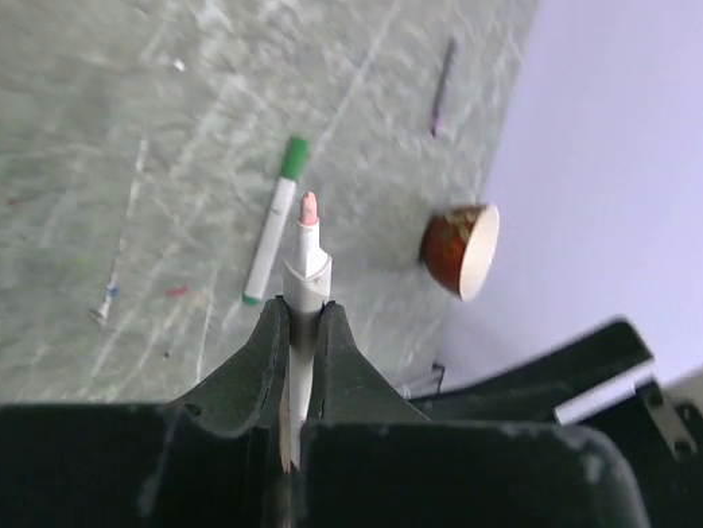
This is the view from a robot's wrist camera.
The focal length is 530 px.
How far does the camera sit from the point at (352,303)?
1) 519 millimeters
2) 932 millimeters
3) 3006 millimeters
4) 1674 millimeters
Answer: 1
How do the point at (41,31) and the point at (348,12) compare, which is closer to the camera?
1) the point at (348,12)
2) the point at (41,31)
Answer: 2
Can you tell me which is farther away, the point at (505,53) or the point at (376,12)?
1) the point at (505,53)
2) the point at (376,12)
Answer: 1
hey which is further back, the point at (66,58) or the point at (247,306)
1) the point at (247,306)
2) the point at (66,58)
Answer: 1
